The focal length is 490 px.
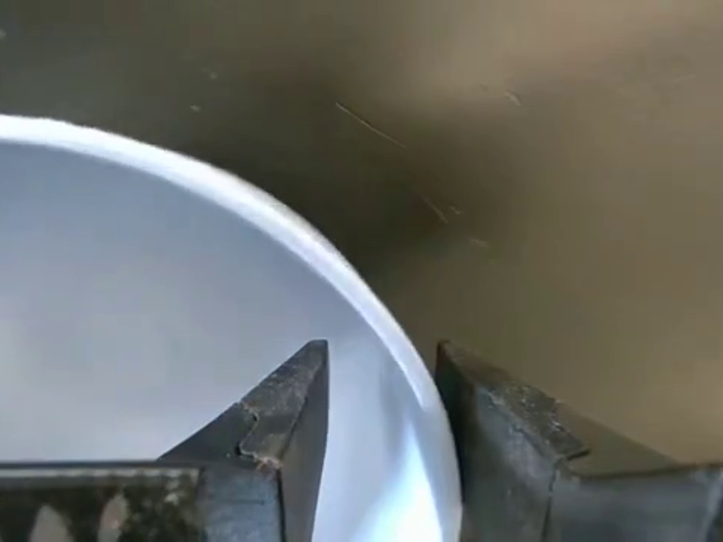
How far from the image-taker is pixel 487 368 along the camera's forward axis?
9.1 cm

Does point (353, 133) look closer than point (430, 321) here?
Yes

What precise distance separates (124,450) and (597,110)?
0.170 meters

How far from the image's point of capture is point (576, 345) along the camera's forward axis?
180 mm

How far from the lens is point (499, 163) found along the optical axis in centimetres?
14.9

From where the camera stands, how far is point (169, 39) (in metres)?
0.132

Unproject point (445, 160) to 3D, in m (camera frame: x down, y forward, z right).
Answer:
(-0.033, 0.147, 0.025)

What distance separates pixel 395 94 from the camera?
139mm

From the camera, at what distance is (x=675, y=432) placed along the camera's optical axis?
0.641 feet

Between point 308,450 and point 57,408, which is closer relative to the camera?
point 308,450

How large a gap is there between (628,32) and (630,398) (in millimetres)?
128

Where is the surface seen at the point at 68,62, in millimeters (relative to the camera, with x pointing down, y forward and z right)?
(-58, 132, -82)

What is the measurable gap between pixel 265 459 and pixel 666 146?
0.152 metres

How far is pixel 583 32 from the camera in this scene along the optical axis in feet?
0.446

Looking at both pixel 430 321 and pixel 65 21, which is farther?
pixel 430 321

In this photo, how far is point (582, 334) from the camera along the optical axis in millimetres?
178

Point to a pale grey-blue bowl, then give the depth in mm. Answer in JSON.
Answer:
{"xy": [80, 303], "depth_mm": 125}

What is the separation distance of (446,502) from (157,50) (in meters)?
0.135
